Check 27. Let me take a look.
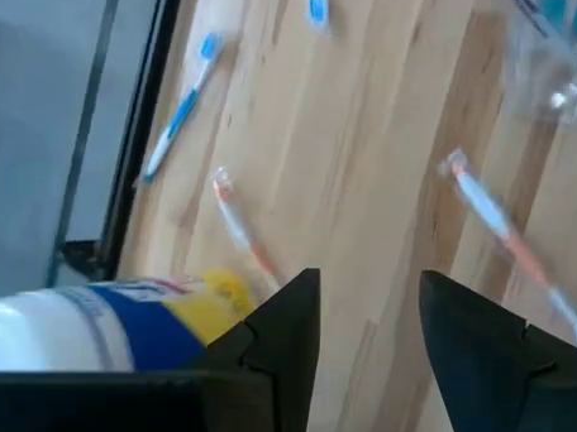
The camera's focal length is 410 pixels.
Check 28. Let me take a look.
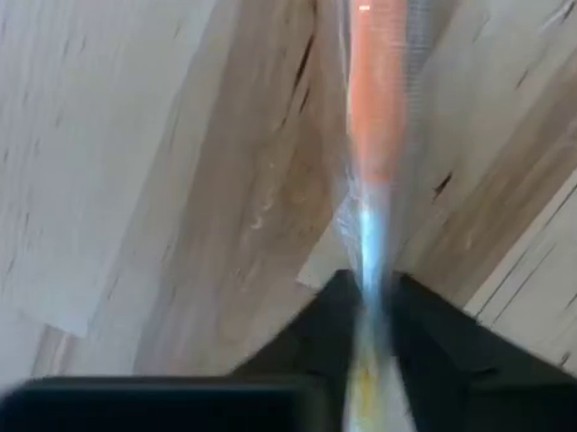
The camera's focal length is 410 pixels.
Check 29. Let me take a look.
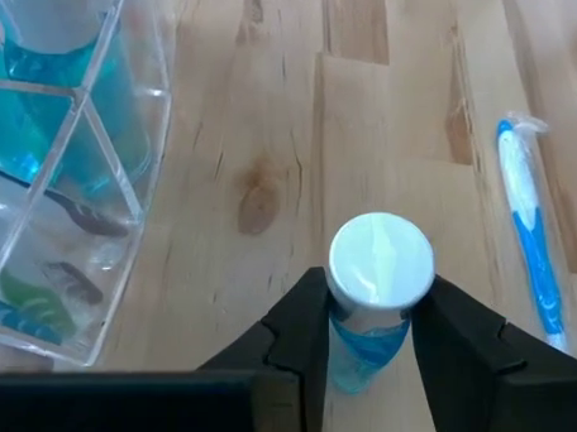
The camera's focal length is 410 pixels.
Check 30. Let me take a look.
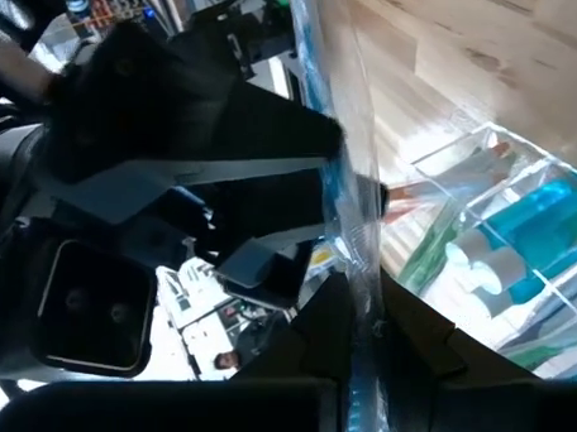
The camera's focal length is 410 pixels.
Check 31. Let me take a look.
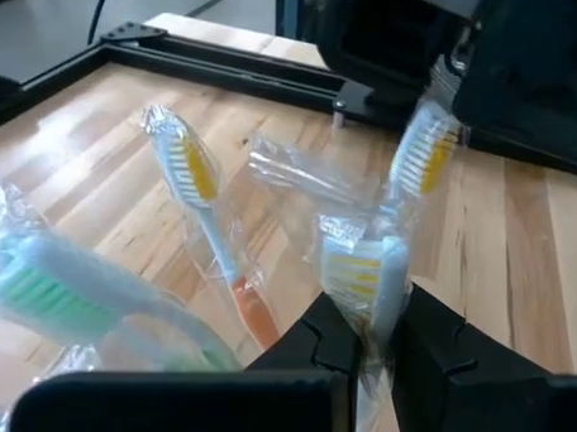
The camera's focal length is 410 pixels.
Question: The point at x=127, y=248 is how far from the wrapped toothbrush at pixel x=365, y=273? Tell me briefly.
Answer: Somewhere around 11.3 inches.

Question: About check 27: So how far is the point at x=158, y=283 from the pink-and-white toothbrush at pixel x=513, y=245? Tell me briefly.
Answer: Around 11.2 inches, point to point.

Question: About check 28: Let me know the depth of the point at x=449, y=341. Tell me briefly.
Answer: It's roughly 2.5 inches from the lens.

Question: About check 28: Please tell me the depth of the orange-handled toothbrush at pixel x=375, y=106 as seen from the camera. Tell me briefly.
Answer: Approximately 3.0 inches.

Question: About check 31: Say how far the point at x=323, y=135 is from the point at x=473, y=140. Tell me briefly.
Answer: Best guess: 6.6 inches.

